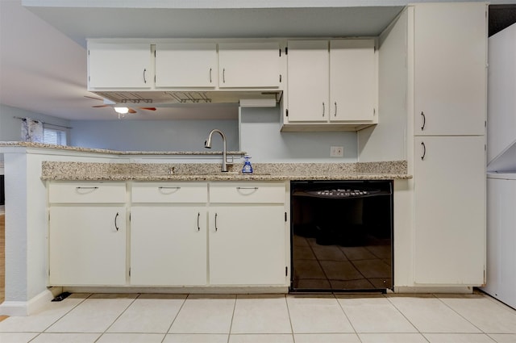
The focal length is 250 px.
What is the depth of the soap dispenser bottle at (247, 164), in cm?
221.0
